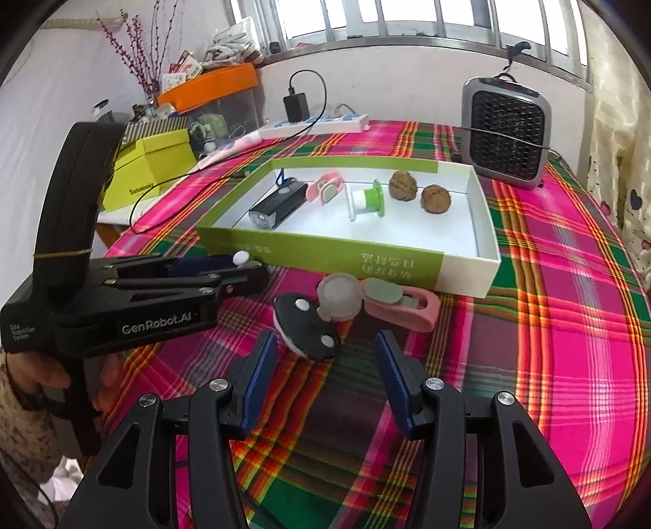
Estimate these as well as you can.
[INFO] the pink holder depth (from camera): 135 millimeters.
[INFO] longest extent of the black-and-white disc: 46 millimeters.
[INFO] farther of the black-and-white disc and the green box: The green box.
